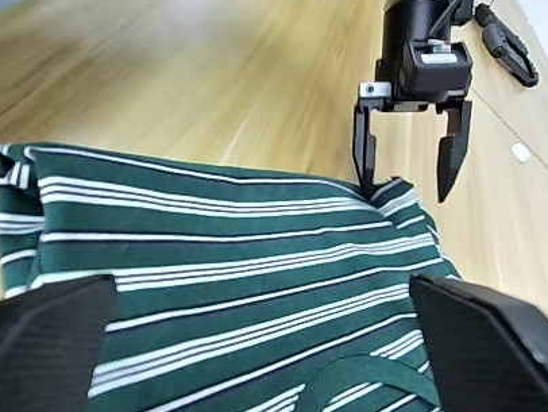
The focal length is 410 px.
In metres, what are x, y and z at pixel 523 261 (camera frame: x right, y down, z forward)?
(0.264, 0.061, 0.469)

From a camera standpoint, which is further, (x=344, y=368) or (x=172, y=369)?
(x=344, y=368)

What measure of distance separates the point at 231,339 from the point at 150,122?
0.483 ft

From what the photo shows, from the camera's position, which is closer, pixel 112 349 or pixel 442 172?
pixel 112 349

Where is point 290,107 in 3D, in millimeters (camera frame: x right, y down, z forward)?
(14, -86, 380)

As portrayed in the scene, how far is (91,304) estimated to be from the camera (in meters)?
0.079

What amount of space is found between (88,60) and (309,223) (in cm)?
18.2

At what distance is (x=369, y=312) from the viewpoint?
0.931 ft

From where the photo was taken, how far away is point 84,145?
0.221 meters

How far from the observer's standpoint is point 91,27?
0.277 metres

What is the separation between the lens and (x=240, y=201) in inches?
10.69

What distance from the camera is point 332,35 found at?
1.733 feet

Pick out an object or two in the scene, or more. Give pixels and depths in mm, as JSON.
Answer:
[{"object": "striped cloth", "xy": [231, 245], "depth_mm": 245}]

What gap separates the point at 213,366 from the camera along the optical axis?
0.192 m

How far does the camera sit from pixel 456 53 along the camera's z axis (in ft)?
1.101

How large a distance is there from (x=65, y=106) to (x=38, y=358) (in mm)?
203

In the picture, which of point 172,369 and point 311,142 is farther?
point 311,142
